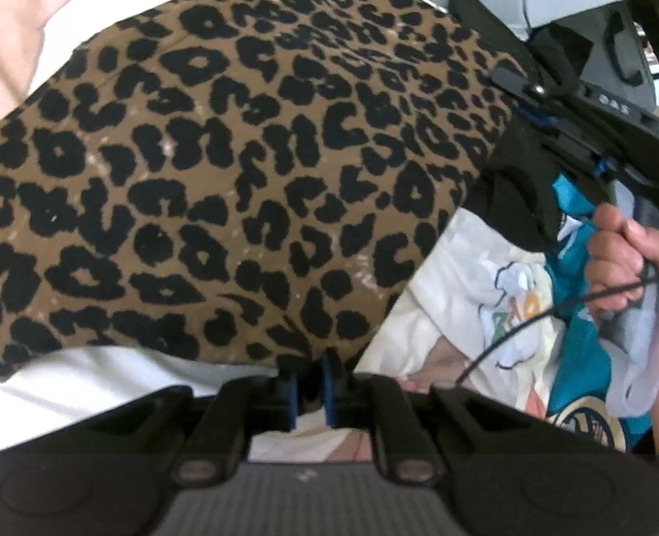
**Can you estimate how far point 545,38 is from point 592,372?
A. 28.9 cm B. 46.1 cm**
B

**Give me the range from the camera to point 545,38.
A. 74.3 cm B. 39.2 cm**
B

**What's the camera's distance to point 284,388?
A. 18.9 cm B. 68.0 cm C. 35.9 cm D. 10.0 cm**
D

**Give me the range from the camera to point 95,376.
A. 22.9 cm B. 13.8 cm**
B

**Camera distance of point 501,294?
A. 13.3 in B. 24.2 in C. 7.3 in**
A

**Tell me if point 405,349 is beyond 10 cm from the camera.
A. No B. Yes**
B

